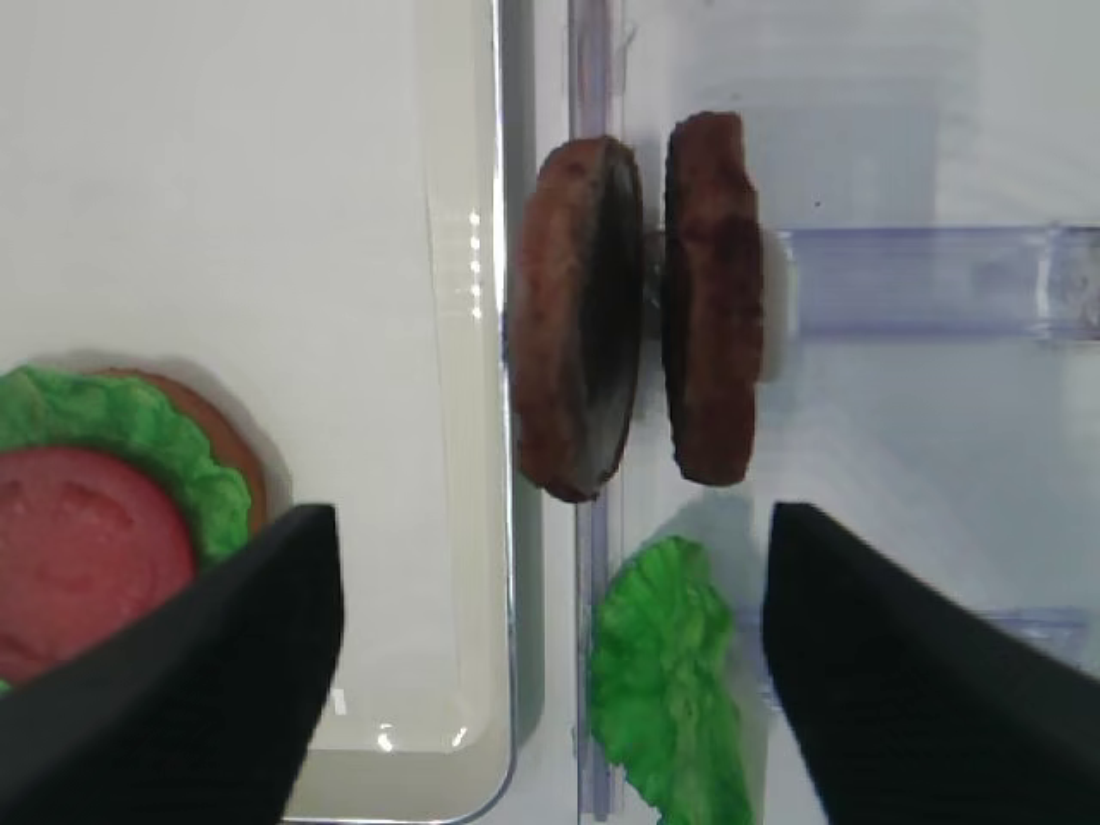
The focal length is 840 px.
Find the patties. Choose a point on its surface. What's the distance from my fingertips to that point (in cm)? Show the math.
Where the fingertips would meet: at (551, 558), depth ≈ 12.2 cm
Patties: at (714, 293), depth ≈ 16.7 cm
Forward = object depth - fingertip depth = 16.7 - 12.2 = 4.5 cm
Right of the fingertips ≈ 3.2 cm
Down from the fingertips ≈ -4.4 cm
Distance = sqrt(forward^2 + right^2 + down^2) = sqrt(4.5^2 + 3.2^2 + (-4.4)^2) = 7.1 cm
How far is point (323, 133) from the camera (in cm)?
25.8
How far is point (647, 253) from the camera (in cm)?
25.8
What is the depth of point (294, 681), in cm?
10.3
